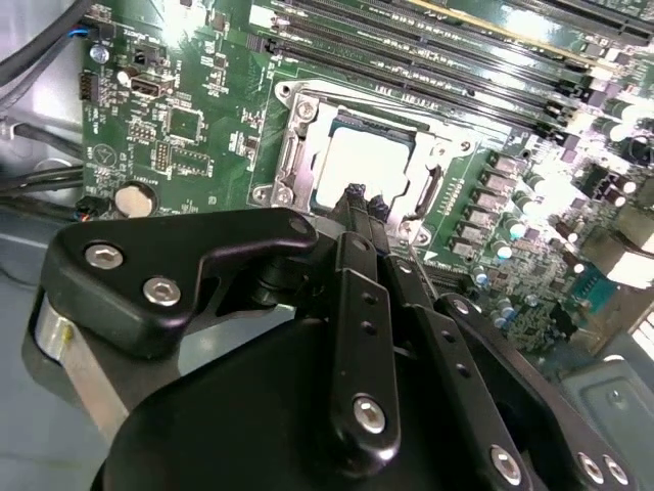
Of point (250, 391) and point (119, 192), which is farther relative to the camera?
point (119, 192)

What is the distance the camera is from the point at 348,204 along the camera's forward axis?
153 millimetres

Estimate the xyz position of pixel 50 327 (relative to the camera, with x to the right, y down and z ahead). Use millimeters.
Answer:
(-50, 15, 73)

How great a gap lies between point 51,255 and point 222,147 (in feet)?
0.495

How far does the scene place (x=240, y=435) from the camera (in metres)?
0.059

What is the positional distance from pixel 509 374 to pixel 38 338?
0.102 meters

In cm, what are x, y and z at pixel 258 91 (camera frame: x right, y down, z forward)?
(-3.2, -7.3, 19.5)

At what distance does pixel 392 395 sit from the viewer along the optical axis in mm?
68

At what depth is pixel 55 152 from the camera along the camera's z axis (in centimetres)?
23.1

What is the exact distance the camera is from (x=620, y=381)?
0.667 ft

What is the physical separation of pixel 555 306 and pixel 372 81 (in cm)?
18.0

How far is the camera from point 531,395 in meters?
0.092

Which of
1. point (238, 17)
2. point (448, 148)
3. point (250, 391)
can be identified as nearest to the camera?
point (250, 391)

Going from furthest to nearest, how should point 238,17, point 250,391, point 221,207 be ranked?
point 221,207
point 238,17
point 250,391

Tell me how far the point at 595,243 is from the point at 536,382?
0.165 meters

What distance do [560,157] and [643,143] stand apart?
3.5 centimetres

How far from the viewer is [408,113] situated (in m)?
0.197

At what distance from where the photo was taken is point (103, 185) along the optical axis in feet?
0.730

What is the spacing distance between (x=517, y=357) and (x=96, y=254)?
10.0 centimetres

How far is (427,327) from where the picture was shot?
92mm

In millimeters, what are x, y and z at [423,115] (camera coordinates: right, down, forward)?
(48, -62, 197)

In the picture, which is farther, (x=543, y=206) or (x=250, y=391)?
(x=543, y=206)
